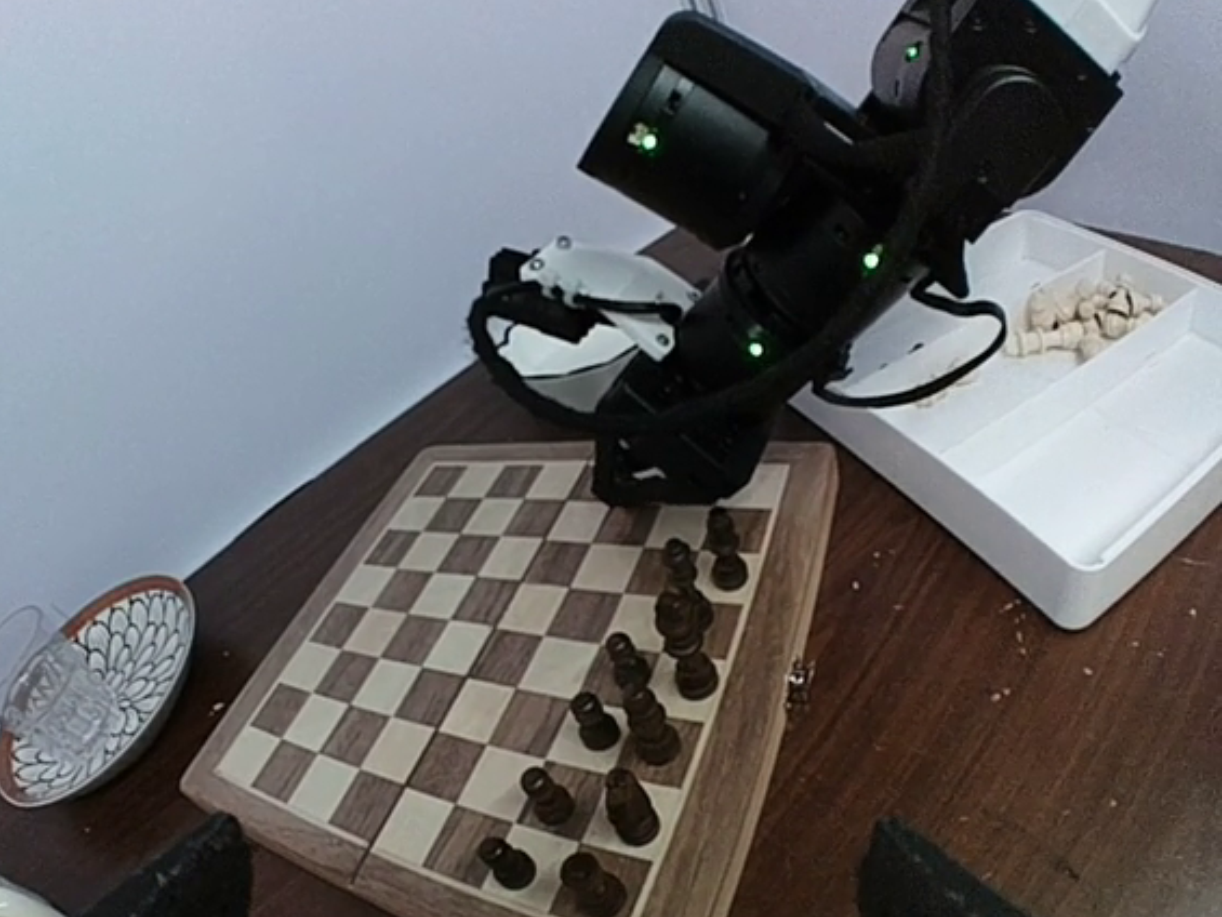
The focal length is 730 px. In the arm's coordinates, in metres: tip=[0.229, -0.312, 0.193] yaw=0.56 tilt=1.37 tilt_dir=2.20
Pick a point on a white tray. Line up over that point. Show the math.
White tray: pixel (1071, 470)
Going straight down, the gripper lands: below the image
Error right in the image ≈ 0.228 m
Error up in the image ≈ 0.219 m
Image right, in the arm's axes = (cos(yaw), sin(yaw)) = (cos(0.56), sin(0.56)) = (0.847, 0.531)
Image up, in the arm's axes = (-sin(yaw), cos(yaw)) = (-0.531, 0.847)
Move = error right × image right + error up × image up = 0.228 × (0.847, 0.531) + 0.219 × (-0.531, 0.847) = (0.077, 0.307) m
Target = tip + move = (0.229, -0.312) + (0.077, 0.307) = (0.306, -0.005) m
Length of the move = √(0.077² + 0.307²) = 0.317 m
Lined up already (within 0.02 m)? 0.317 ≥ 0.02, so no
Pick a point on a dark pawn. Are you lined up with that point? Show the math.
Dark pawn: pixel (513, 868)
Going straight down, the gripper lands: below the image
Error right in the image ≈ -0.066 m
Error up in the image ≈ 0.071 m
Image right, in the arm's axes = (cos(yaw), sin(yaw)) = (cos(0.56), sin(0.56)) = (0.847, 0.531)
Image up, in the arm's axes = (-sin(yaw), cos(yaw)) = (-0.531, 0.847)
Move = error right × image right + error up × image up = -0.066 × (0.847, 0.531) + 0.071 × (-0.531, 0.847) = (-0.094, 0.025) m
Target = tip + move = (0.229, -0.312) + (-0.094, 0.025) = (0.135, -0.287) m
Length of the move = √((-0.094)² + 0.025²) = 0.097 m
Lined up (within 0.02 m)? 0.097 ≥ 0.02, so no
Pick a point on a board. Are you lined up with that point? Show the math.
Board: pixel (373, 749)
Going straight down, the gripper lands: below the image
Error right in the image ≈ -0.143 m
Error up in the image ≈ 0.144 m
Image right, in the arm's axes = (cos(yaw), sin(yaw)) = (cos(0.56), sin(0.56)) = (0.847, 0.531)
Image up, in the arm's axes = (-sin(yaw), cos(yaw)) = (-0.531, 0.847)
Move = error right × image right + error up × image up = -0.143 × (0.847, 0.531) + 0.144 × (-0.531, 0.847) = (-0.198, 0.046) m
Target = tip + move = (0.229, -0.312) + (-0.198, 0.046) = (0.031, -0.266) m
Length of the move = √((-0.198)² + 0.046²) = 0.203 m
Lined up (within 0.02 m)? 0.203 ≥ 0.02, so no
